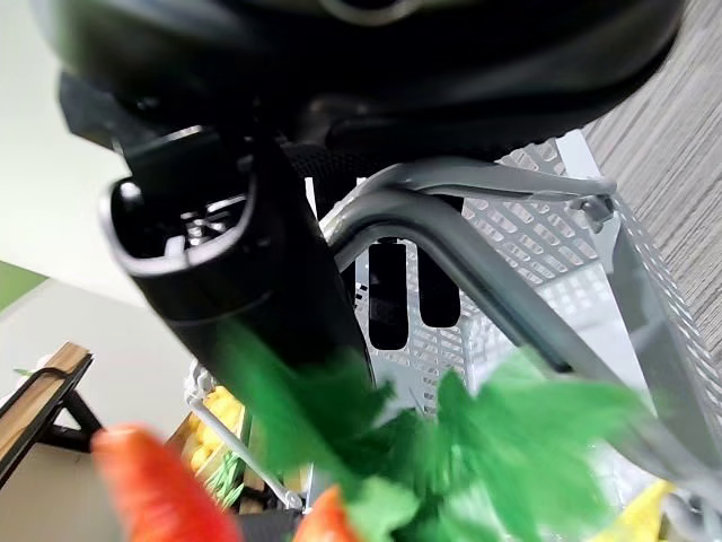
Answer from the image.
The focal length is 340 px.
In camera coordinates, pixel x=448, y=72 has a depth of 1.8 inches.
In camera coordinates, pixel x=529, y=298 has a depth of 3.3 inches.
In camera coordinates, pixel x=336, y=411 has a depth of 3.2 inches.
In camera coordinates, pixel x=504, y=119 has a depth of 2.2 inches.
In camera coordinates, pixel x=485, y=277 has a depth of 3.3 inches.
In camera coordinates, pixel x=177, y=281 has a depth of 2.1 inches.
